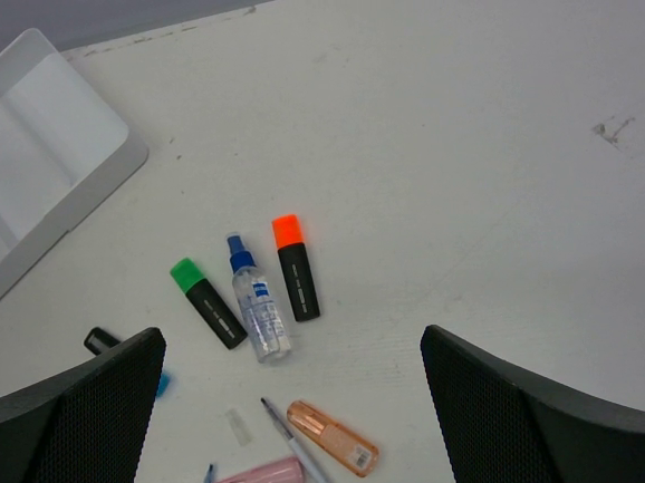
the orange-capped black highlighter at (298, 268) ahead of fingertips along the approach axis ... 18.8 centimeters
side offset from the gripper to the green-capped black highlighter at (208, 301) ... 8.5 centimeters left
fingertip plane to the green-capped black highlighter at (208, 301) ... 17.0 centimeters
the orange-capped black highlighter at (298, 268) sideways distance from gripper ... 0.3 centimeters right
